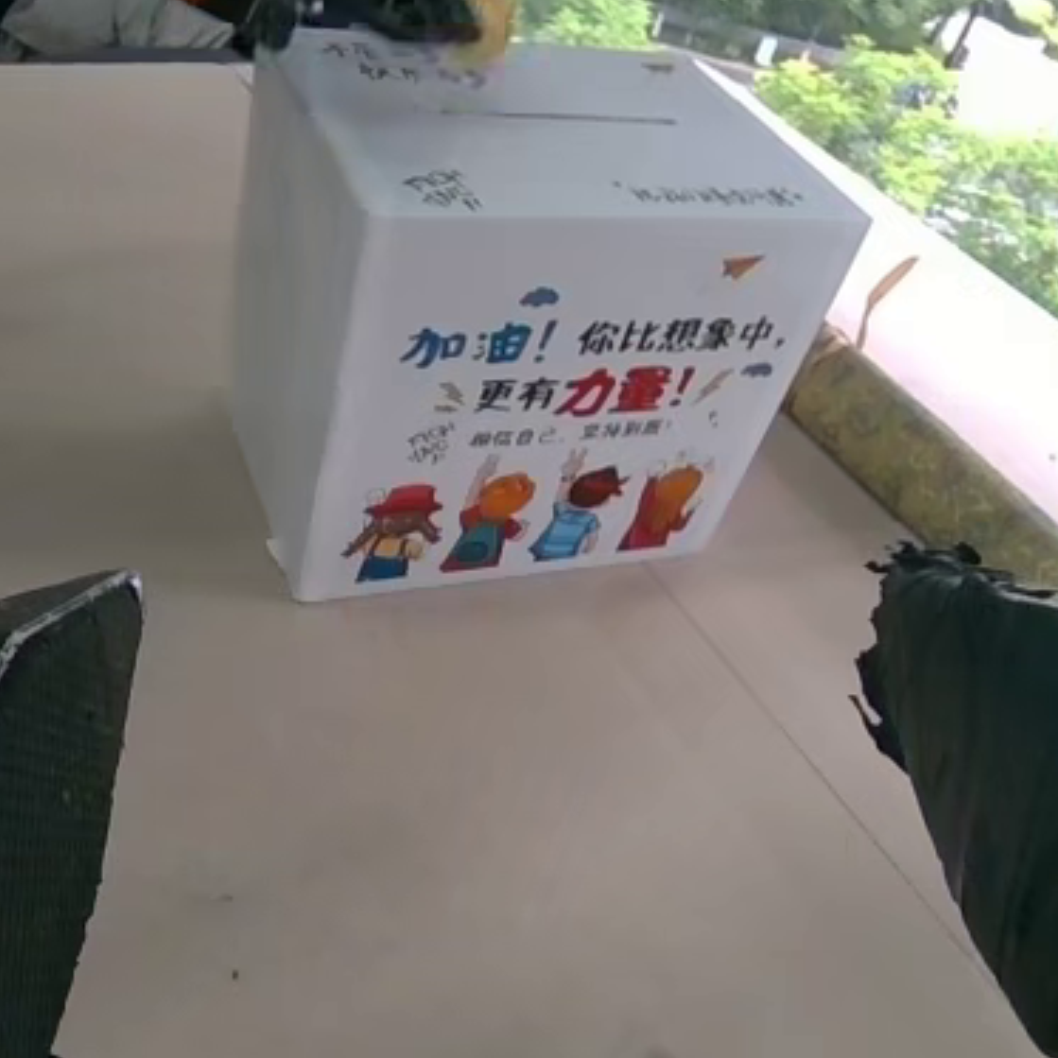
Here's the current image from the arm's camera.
[request] Planning a pinch grasp on the white box: how wide is it?
[reply] 18.5 cm
[request] What's the depth of the white box in this frame?
[reply] 29.8 cm
